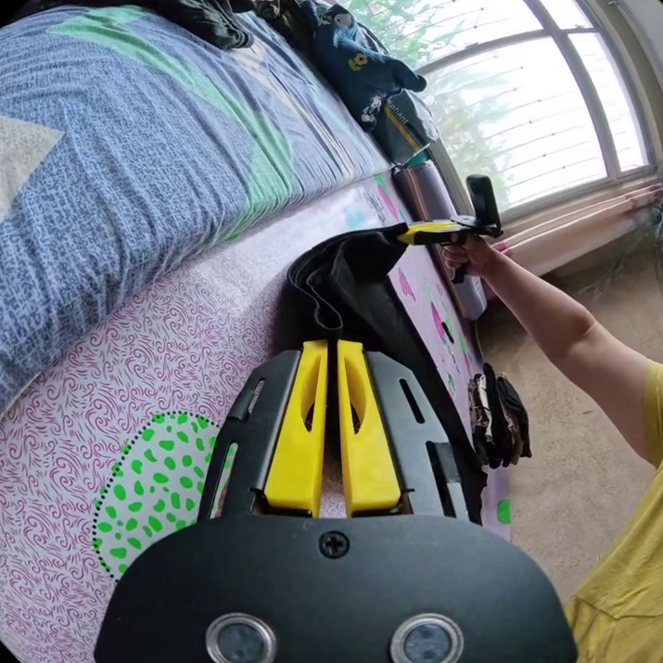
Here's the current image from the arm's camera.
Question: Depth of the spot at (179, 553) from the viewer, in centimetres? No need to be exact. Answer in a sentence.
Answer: The spot at (179, 553) has a depth from the camera of 4cm.

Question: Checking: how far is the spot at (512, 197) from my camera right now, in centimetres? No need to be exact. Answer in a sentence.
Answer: Measured from the camera, the spot at (512, 197) is 182cm away.

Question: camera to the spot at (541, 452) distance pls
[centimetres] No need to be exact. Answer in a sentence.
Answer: From the lens, the spot at (541, 452) is about 103cm away.

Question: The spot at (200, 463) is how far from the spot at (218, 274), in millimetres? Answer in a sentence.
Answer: A straight line from the spot at (218, 274) to the spot at (200, 463) would be 165mm long.

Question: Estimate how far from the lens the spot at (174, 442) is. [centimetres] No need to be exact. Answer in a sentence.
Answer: The spot at (174, 442) lies at roughly 15cm from the camera.

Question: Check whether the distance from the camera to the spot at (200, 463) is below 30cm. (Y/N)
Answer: Y

